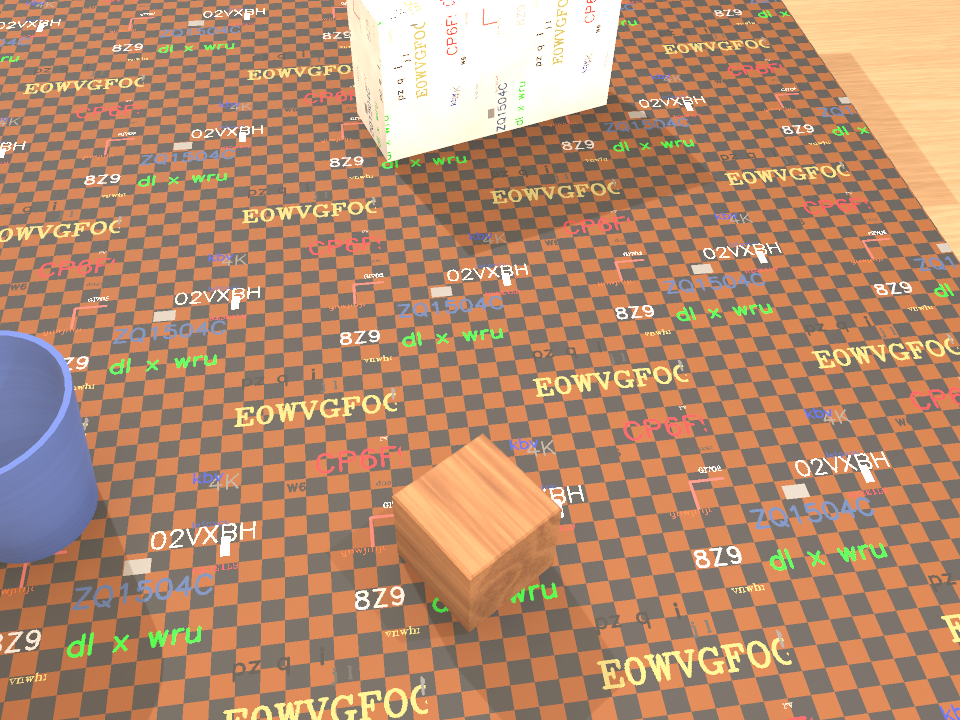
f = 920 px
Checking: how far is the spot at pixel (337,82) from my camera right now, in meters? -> 0.699
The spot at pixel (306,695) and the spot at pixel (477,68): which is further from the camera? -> spot at pixel (477,68)
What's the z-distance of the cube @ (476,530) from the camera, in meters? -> 0.393
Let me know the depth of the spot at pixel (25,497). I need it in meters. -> 0.393
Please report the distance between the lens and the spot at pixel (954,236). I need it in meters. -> 1.791
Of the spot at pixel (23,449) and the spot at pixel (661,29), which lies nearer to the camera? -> spot at pixel (23,449)
